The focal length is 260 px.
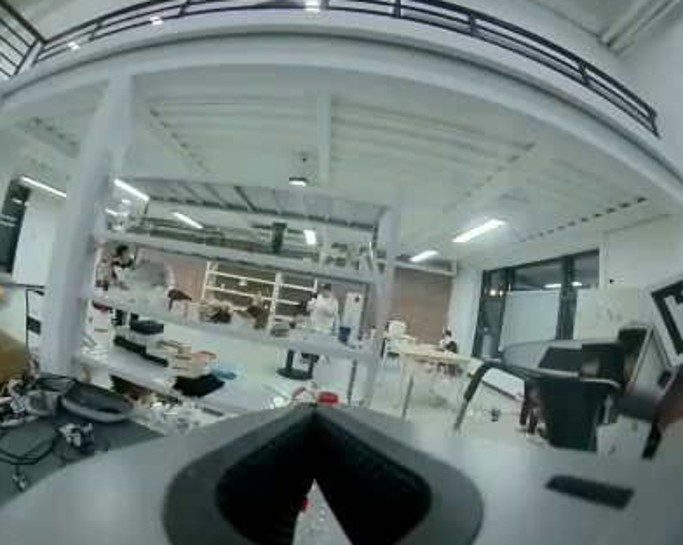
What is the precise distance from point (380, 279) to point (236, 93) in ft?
6.72

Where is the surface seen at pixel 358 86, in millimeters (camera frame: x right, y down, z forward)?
(135, -1227, 1537)

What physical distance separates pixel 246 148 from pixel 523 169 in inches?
118.53

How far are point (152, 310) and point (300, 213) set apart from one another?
3.986 ft

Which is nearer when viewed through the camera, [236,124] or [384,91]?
[384,91]

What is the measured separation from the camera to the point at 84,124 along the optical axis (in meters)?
2.22

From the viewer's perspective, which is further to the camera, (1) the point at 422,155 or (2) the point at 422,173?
(2) the point at 422,173

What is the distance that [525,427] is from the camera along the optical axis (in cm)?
273.2

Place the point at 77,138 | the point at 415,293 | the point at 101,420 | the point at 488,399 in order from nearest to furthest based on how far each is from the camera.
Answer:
the point at 101,420 → the point at 77,138 → the point at 488,399 → the point at 415,293

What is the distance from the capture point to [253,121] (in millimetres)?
2350

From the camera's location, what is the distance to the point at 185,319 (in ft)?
4.28

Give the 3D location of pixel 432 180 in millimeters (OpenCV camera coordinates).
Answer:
(1121, -1114, 3069)

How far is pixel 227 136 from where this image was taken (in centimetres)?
265.0

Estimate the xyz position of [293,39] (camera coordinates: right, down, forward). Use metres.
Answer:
(-0.272, -1.546, 1.385)

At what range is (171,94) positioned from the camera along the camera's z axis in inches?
75.50

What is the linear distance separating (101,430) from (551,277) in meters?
6.05

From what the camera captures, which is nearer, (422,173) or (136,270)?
(136,270)

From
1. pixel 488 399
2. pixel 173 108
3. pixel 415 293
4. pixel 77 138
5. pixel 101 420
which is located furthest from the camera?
pixel 415 293

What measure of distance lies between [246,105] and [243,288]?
4.96 meters

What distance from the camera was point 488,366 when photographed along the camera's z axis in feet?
3.16

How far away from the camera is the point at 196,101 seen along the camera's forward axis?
203.7 cm

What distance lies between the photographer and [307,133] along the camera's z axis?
2498mm

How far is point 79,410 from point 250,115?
2.73 m
